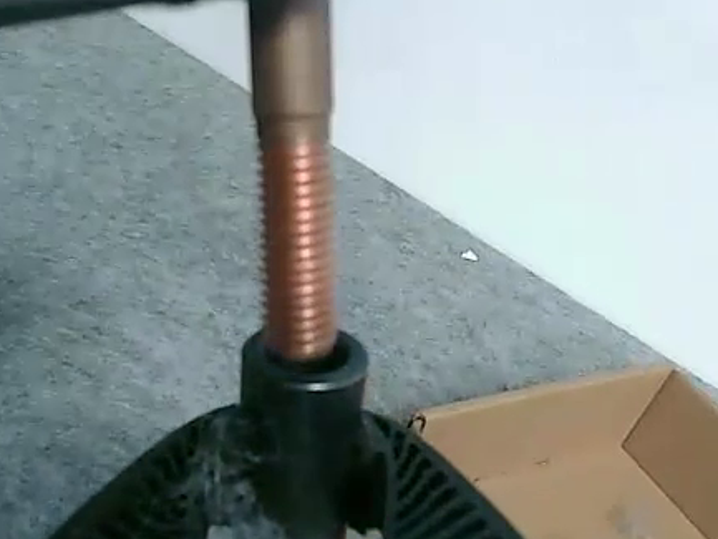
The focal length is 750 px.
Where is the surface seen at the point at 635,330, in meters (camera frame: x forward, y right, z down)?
(0.470, 0.172, 0.038)

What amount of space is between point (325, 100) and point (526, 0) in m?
0.392

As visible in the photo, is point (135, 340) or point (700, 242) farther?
point (700, 242)

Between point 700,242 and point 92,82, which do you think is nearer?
point 700,242

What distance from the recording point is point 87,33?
54.1cm

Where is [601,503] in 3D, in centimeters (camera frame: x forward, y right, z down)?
(32.4, 10.4, 10.1)

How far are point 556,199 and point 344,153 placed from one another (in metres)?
0.154

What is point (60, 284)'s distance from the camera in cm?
31.7

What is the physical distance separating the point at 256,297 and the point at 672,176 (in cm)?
24.9

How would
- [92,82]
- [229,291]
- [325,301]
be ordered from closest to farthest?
[325,301]
[229,291]
[92,82]

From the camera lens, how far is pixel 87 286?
1.058 feet

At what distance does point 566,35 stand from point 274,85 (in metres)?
0.391

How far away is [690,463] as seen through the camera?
0.331m

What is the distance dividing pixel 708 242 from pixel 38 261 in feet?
1.170

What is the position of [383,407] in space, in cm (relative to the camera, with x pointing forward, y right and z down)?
(32.8, 1.1, 6.1)

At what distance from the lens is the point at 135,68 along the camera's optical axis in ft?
1.719

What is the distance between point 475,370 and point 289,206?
0.296 metres

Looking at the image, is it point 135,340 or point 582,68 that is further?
point 582,68

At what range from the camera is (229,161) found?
46.1 centimetres

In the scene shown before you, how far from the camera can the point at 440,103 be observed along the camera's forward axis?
0.491m

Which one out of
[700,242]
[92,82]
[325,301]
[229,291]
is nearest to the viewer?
[325,301]

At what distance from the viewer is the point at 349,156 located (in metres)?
0.533

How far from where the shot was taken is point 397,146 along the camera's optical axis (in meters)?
0.516
